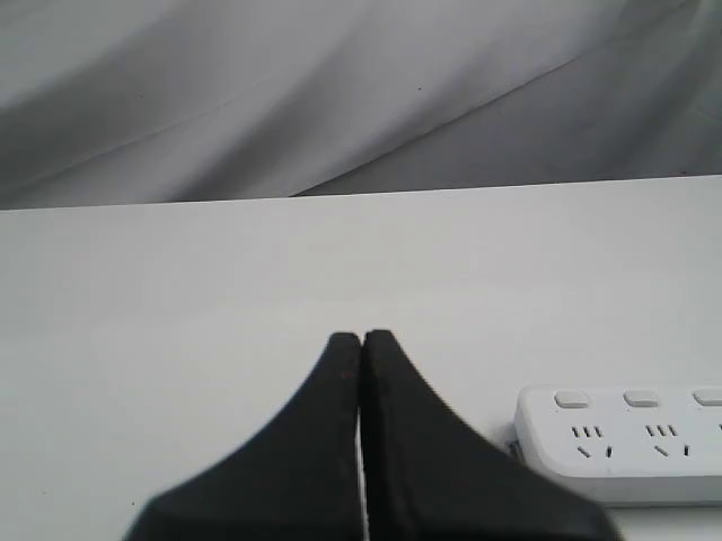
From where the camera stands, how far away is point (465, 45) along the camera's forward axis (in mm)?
911

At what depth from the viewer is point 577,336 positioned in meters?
0.431

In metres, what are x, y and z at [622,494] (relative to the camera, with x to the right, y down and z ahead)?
(0.136, 0.128, 0.290)

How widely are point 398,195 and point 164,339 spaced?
1.185 ft

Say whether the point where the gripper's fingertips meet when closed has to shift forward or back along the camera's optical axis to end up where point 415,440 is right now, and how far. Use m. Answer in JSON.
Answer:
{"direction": "back", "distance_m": 0.045}

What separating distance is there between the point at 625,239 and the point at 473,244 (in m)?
0.155

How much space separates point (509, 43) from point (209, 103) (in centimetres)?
49.9

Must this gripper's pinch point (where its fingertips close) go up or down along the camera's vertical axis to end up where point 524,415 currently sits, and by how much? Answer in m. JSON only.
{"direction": "down", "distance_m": 0.066}

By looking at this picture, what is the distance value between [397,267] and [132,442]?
27.8cm

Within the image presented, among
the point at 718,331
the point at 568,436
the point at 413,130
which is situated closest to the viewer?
the point at 568,436

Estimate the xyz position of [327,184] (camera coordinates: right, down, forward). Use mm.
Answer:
(-56, -109, 988)

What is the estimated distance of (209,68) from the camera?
855 mm

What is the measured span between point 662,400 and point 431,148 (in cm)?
71.3

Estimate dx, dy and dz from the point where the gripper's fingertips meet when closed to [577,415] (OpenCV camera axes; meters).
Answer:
(0.123, 0.065, 0.200)

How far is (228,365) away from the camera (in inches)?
16.39

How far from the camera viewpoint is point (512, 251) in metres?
0.558

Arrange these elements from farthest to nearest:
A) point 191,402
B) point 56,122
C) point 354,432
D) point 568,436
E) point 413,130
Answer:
point 413,130
point 56,122
point 191,402
point 568,436
point 354,432

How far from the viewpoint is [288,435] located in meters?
0.075

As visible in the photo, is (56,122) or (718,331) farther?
(56,122)

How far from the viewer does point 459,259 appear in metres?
0.548

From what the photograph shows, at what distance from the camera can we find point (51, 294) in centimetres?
51.1

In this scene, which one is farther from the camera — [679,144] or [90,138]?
[679,144]

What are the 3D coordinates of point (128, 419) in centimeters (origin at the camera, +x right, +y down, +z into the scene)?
(-15.3, 11.6, 37.1)

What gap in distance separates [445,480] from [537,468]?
0.267 meters

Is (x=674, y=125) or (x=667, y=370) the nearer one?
(x=667, y=370)

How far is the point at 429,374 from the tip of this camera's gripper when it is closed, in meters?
0.289

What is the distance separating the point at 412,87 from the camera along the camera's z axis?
0.929 meters
